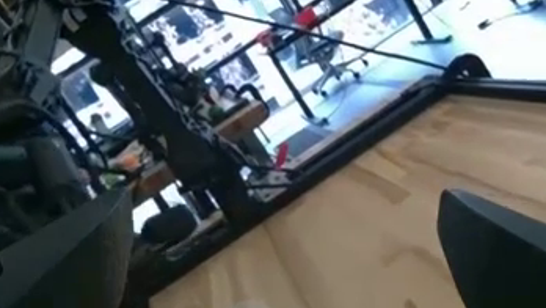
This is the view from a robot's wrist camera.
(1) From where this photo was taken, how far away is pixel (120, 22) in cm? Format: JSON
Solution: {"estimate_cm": 65.3}
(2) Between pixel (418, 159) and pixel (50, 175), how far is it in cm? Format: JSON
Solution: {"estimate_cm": 43.8}
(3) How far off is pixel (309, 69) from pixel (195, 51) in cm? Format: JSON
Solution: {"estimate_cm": 93.0}
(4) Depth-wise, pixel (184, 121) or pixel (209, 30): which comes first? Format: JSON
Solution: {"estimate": "pixel (184, 121)"}
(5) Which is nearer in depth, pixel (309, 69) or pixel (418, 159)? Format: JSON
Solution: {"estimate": "pixel (418, 159)"}
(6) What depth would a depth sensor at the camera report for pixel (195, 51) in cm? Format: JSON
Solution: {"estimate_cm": 402.3}
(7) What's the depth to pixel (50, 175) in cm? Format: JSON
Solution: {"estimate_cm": 38.9}
